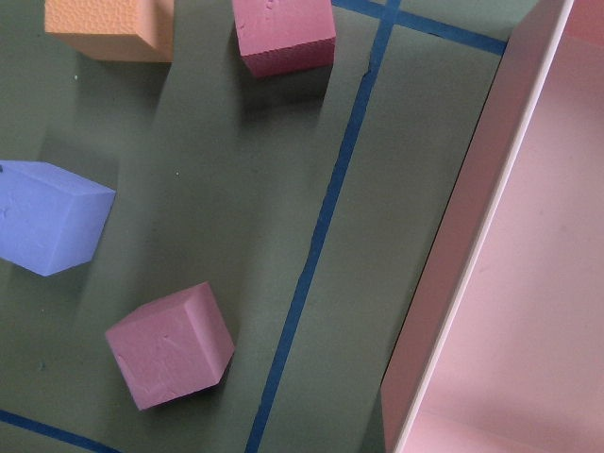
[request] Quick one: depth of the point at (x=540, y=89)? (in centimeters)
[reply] 21.8 cm
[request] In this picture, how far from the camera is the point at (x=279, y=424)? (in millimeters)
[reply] 353 mm
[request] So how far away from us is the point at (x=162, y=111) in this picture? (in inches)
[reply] 13.0 in
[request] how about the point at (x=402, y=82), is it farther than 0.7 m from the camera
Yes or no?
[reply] no
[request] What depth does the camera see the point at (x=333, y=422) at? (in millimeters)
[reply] 350 mm
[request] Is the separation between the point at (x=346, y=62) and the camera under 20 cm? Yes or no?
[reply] no
